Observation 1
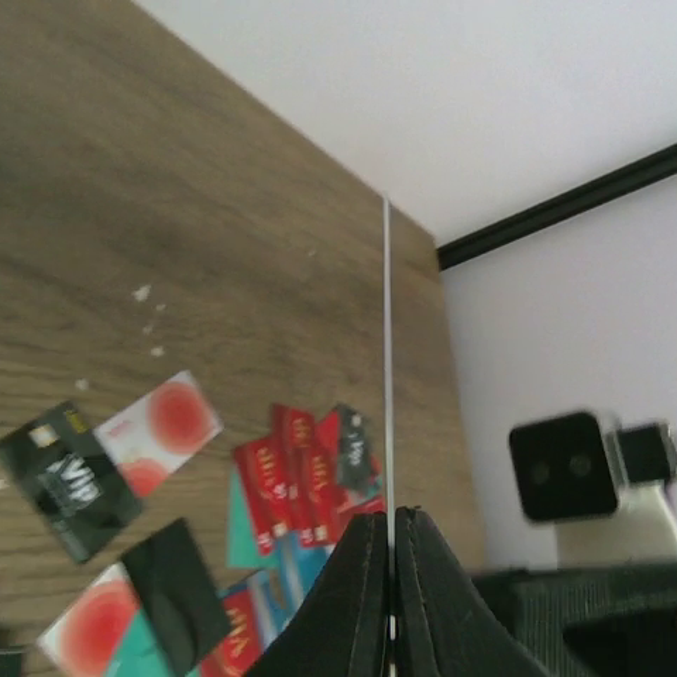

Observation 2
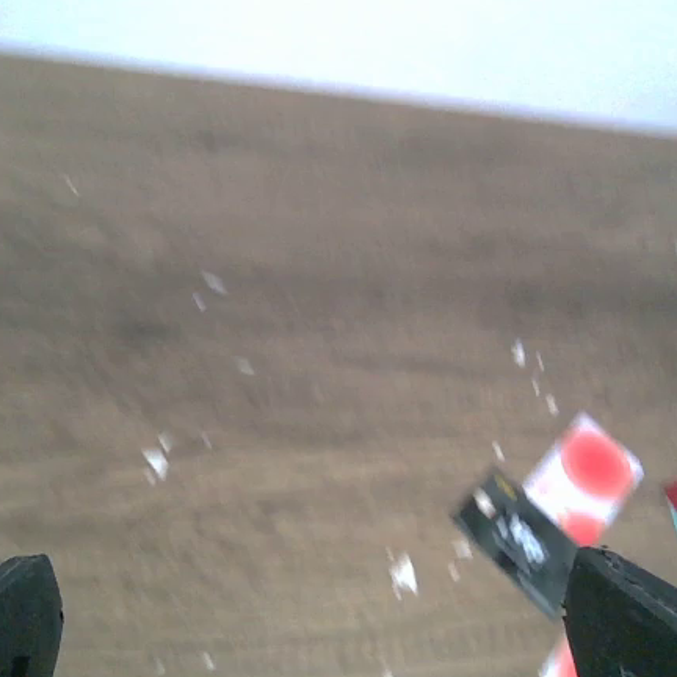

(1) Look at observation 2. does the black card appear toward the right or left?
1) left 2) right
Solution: 2
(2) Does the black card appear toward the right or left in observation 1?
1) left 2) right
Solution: 1
